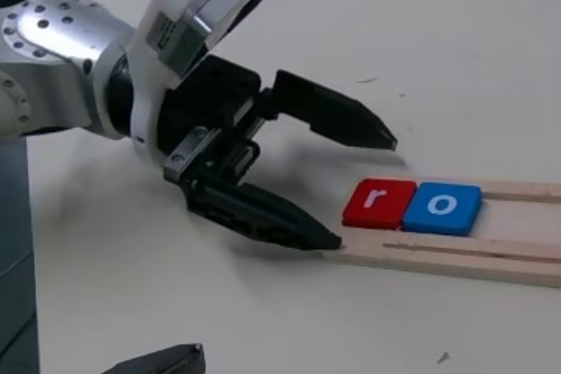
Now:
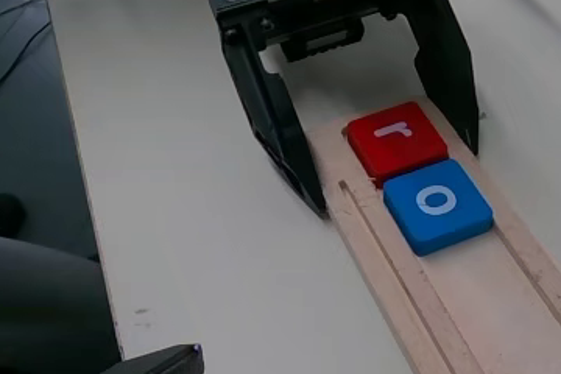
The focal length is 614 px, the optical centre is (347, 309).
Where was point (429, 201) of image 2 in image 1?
moved
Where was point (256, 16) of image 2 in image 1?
moved
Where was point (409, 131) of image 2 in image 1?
moved
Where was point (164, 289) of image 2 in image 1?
out of view
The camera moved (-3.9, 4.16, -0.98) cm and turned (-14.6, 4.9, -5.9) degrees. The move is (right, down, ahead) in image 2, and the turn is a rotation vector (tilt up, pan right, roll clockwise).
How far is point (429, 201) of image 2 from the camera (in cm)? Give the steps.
In image 1: it moved, so can't triangulate
Estimated depth ≈ 22.8 cm
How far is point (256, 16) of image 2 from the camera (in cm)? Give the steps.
In image 1: it moved, so can't triangulate
Estimated depth ≈ 22.9 cm
